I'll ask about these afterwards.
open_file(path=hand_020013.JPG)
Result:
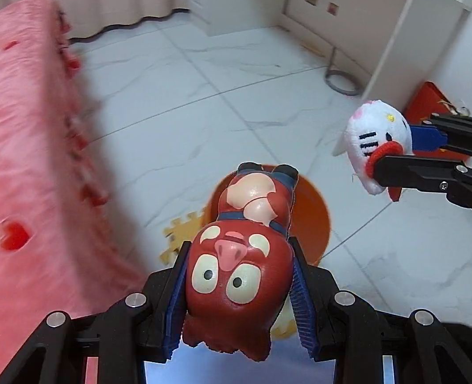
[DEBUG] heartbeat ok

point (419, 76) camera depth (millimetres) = 865
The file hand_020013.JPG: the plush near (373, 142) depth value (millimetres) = 126
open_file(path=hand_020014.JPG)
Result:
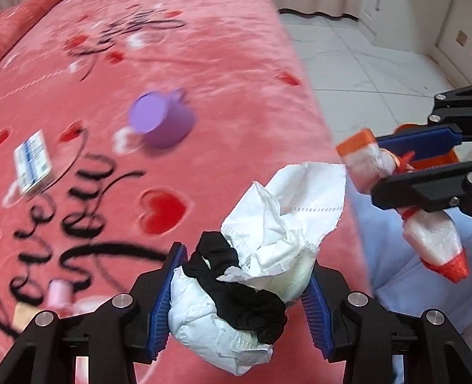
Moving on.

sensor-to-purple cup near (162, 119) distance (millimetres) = 284
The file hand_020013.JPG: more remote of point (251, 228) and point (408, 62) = point (408, 62)
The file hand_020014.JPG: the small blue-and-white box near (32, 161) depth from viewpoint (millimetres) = 310
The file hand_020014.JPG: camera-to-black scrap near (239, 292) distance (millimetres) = 85
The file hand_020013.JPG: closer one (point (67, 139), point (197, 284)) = point (197, 284)
